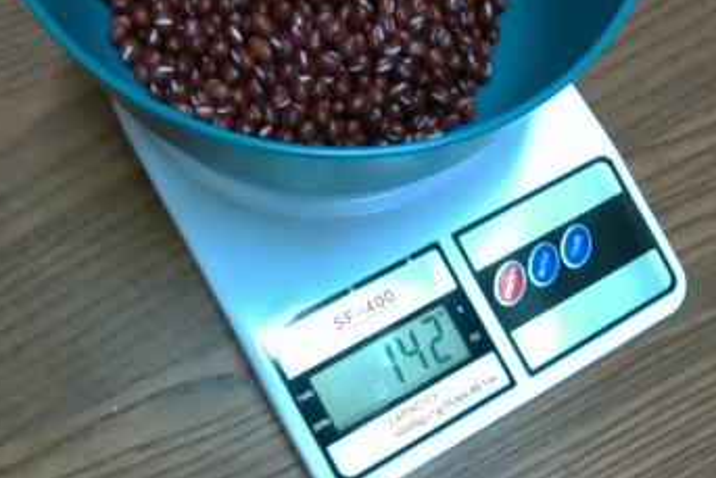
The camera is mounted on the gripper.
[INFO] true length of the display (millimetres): 51
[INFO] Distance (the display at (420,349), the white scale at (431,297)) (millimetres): 18
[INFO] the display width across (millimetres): 21
